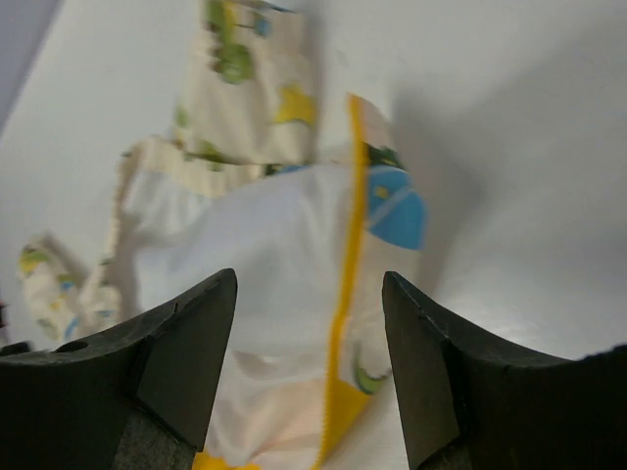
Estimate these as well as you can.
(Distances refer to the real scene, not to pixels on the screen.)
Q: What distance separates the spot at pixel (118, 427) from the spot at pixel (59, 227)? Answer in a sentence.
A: Measured point to point, the spot at pixel (118, 427) and the spot at pixel (59, 227) are 586 millimeters apart.
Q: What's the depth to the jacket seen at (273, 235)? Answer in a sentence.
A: The jacket seen at (273, 235) sits 200 millimeters from the camera.
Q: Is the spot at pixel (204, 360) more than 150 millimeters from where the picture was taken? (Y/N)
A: N
